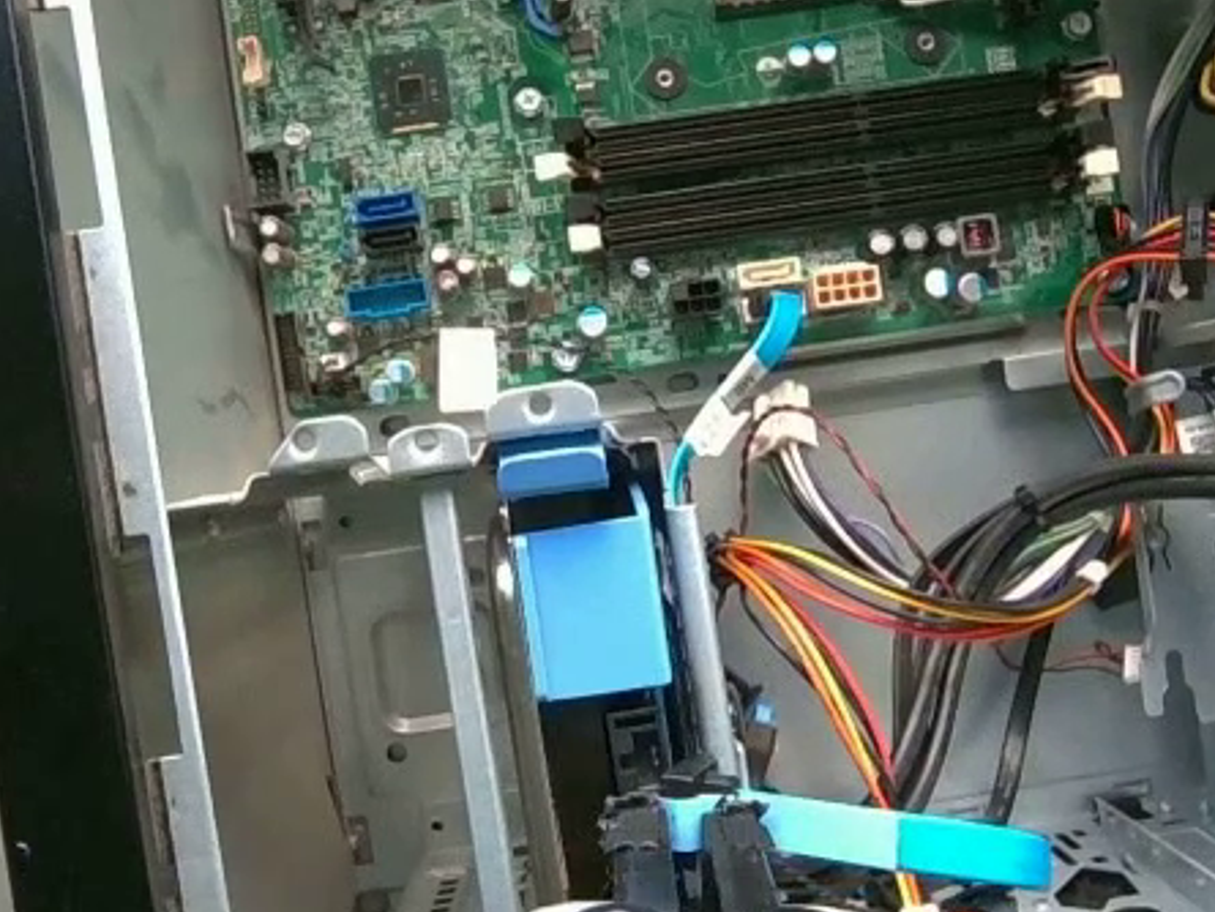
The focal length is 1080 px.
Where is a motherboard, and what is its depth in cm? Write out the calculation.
Pixel: (591, 80)
Edge pixels: (239, 113), (1096, 16)
Span in the image = √((1096 − 239)² + (113 − 16)²) = 862 px
Real span ≈ 24.4 cm
Distance = focal length × real span ÷ span in the image = 1080 × 24.4 ÷ 862 = 30.6 cm
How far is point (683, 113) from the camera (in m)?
0.303
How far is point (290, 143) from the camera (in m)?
0.300
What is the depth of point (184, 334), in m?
0.244
